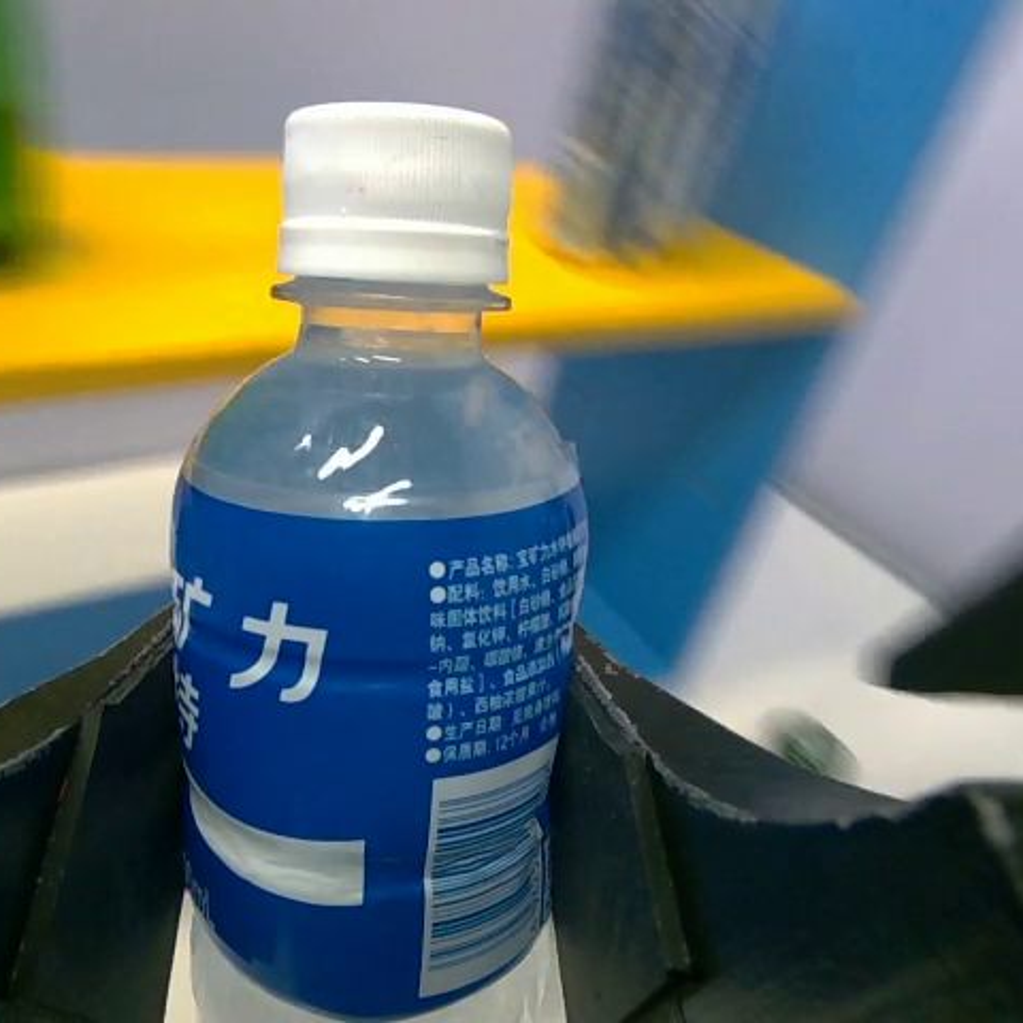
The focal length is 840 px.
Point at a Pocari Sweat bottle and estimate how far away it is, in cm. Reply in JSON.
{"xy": [382, 533], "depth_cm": 9.5}
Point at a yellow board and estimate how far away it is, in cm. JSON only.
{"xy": [145, 297], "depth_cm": 26.7}
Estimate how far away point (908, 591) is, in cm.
68.6
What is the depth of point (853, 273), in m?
0.396
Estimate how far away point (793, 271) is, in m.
0.409
